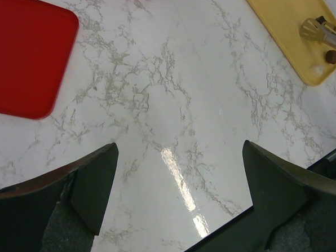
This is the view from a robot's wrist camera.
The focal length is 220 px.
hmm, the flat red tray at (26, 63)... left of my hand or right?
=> Left
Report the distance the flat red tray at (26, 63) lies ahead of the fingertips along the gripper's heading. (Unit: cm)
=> 19.2cm
